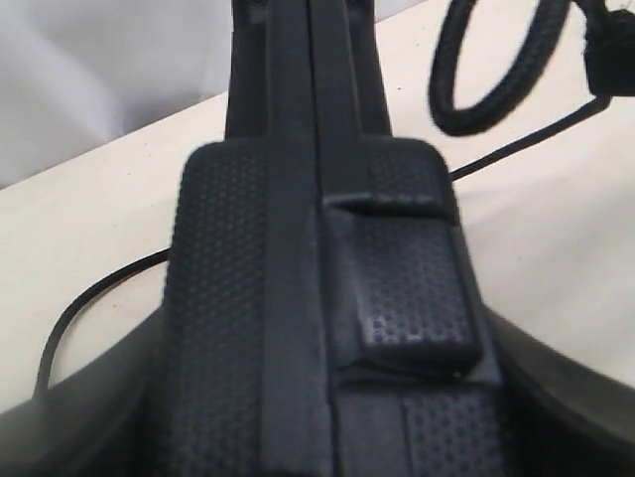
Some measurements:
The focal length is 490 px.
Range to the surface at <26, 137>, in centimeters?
Estimated at 38.3cm.

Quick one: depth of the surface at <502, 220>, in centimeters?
It's 34.8cm away.

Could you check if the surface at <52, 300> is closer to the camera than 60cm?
Yep.

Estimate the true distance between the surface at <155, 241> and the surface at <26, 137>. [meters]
About 0.135m.

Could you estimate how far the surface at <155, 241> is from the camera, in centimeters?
36.0cm from the camera.

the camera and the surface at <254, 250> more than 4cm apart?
Yep.

